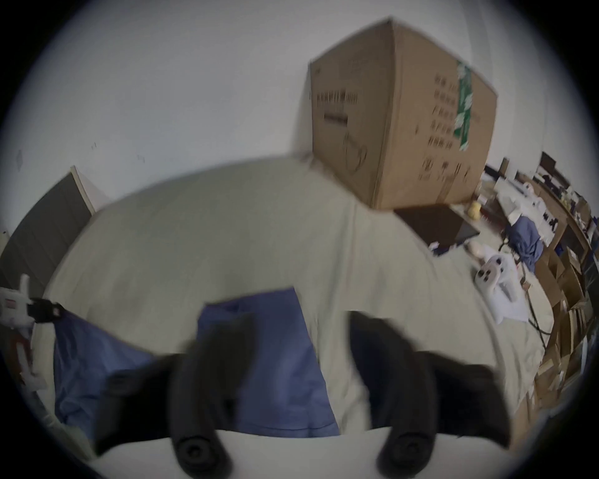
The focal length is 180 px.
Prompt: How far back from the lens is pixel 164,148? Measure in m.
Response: Roughly 0.652 meters.

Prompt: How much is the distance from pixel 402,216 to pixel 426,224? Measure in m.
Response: 0.069 meters or so.

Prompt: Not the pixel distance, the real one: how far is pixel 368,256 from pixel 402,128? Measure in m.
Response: ~0.283 meters

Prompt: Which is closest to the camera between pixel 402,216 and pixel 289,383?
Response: The closer one is pixel 289,383.

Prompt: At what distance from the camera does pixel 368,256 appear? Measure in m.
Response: 0.313 meters or so.

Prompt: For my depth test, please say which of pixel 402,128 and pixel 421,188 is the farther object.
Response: It's pixel 421,188.

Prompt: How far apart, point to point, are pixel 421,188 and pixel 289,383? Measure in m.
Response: Estimated: 0.527 meters.

